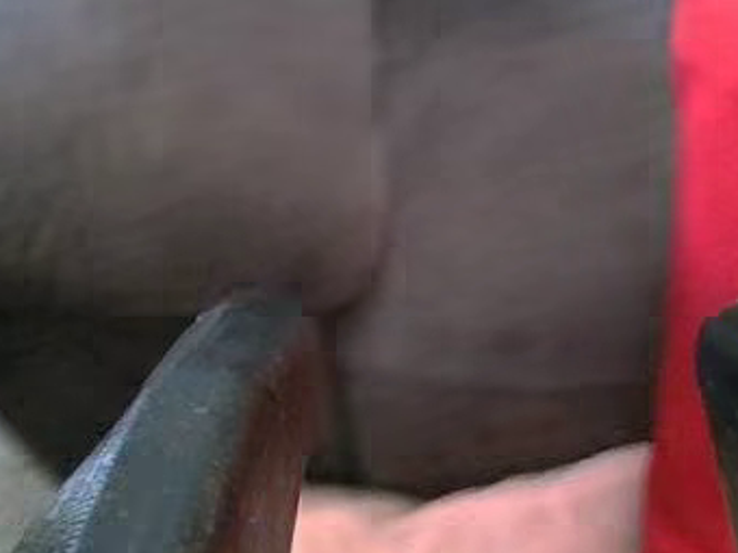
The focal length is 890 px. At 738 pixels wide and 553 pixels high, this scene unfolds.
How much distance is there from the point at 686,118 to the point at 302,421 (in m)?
0.28

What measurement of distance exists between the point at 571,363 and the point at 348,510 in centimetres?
15.2

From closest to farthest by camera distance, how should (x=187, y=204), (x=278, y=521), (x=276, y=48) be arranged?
(x=278, y=521) → (x=187, y=204) → (x=276, y=48)

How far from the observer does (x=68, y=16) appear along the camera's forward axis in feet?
1.36

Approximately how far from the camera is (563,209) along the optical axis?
478 mm

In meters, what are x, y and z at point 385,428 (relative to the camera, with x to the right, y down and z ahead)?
(0.010, 0.087, 0.505)

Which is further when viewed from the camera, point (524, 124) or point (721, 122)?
point (524, 124)

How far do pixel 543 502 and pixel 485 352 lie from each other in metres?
0.09

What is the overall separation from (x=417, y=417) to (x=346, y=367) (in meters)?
0.05

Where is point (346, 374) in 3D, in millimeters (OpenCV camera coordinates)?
(-12, 53, 482)

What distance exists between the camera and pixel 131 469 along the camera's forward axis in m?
0.07

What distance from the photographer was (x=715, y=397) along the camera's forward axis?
3.70 inches

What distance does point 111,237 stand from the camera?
0.39 metres

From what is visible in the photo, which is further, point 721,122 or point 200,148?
point 200,148

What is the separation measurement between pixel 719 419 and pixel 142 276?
1.094 feet

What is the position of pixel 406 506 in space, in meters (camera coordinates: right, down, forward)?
(0.022, 0.134, 0.512)

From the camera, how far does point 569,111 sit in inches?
20.25

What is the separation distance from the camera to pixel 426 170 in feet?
1.66

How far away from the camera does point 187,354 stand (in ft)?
0.27

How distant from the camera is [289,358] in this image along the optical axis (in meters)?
0.09

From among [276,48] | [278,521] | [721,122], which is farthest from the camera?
[276,48]

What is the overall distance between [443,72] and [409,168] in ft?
0.29

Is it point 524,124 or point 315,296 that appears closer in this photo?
point 315,296
